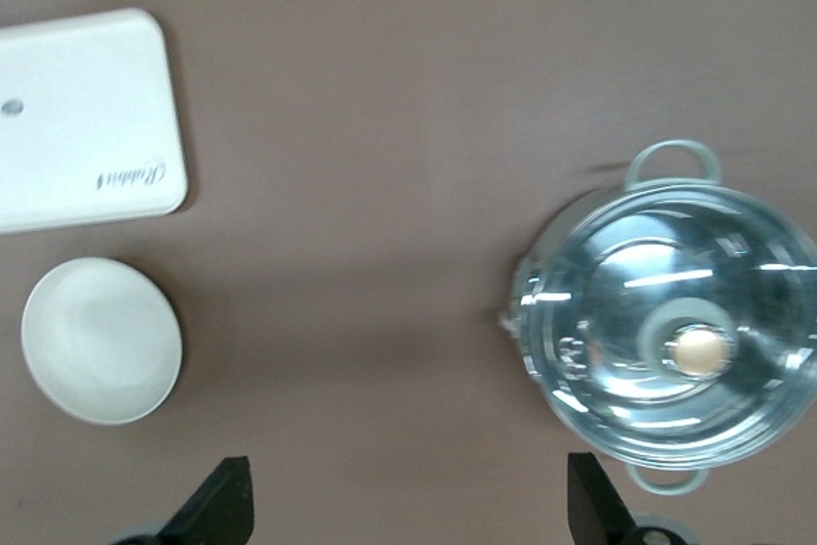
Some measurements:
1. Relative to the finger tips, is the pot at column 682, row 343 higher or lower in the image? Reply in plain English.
In the image, the pot at column 682, row 343 appears higher than the finger tips.
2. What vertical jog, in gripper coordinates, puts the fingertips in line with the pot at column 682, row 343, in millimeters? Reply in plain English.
The gripper's vertical error to the pot at column 682, row 343, expressed in its own frame, is 21 millimeters down.
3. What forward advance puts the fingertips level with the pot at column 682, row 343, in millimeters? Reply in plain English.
The forward distance from the fingertips along the tool axis to the pot at column 682, row 343 is 224 millimeters.
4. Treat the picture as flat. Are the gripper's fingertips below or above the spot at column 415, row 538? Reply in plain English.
The gripper's fingertips appear above the spot at column 415, row 538 in the picture.
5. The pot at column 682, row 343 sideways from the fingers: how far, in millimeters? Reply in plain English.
To be in line with the pot at column 682, row 343, the fingertips should slide 186 millimeters right.
